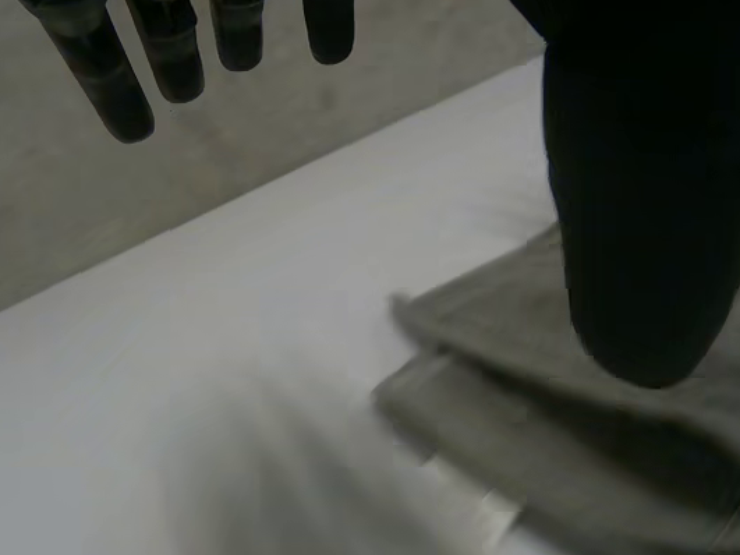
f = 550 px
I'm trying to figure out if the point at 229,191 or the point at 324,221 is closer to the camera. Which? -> the point at 324,221
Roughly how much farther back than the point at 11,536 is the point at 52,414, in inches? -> 3.8 in
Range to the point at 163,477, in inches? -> 11.4 in
